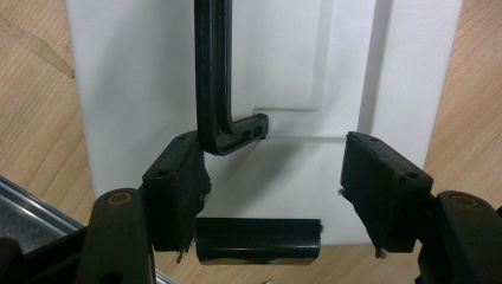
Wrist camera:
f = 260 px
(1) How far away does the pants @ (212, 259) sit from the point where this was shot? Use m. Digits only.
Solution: not found
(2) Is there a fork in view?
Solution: no
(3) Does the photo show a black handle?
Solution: yes
